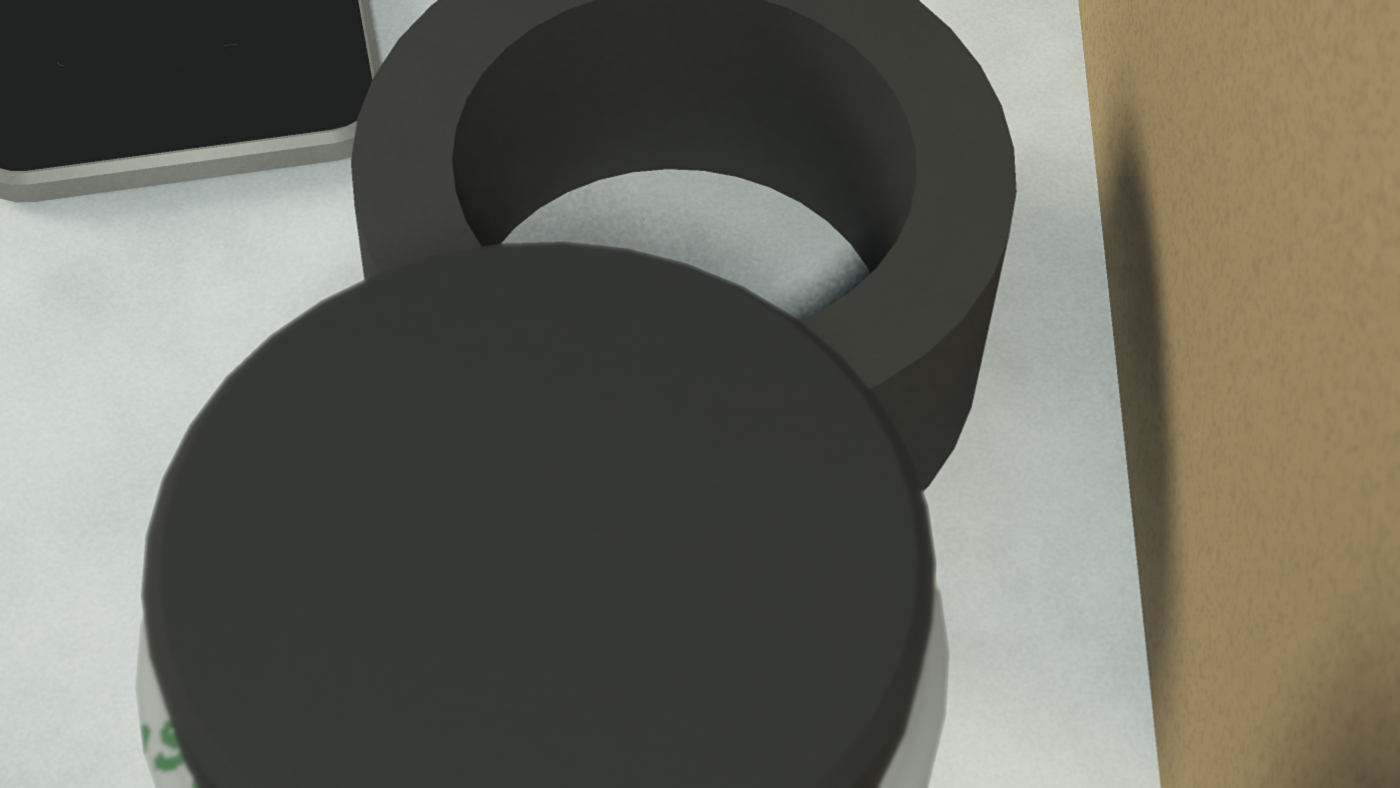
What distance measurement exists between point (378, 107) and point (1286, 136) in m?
0.153

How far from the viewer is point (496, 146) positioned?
1.370 feet

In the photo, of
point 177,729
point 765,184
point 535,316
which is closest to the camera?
point 177,729

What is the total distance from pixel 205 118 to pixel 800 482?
9.31 inches

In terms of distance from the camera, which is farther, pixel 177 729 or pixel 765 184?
pixel 765 184

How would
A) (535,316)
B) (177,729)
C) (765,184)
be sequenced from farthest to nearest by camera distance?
(765,184) → (535,316) → (177,729)

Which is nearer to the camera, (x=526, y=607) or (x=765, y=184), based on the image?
(x=526, y=607)

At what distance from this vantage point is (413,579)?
0.758 feet

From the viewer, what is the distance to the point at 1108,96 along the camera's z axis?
0.444 metres

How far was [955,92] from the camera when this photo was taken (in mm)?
400

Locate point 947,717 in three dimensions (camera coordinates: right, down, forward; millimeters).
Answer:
(40, 52, 386)

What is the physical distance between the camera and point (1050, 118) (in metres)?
0.462

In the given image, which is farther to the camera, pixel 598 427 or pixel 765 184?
pixel 765 184

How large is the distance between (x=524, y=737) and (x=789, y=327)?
0.179 ft

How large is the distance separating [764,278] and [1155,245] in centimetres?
7.5

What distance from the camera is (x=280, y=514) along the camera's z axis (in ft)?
0.771

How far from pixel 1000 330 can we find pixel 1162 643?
74 millimetres

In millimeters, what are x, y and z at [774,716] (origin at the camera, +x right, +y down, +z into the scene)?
(7, 30, 224)

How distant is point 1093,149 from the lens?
457 mm

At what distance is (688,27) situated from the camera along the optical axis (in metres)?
0.420

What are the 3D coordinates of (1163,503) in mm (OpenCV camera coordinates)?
(75, 18, 384)

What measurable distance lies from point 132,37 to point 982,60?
0.165 m

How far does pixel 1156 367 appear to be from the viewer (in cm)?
39.3
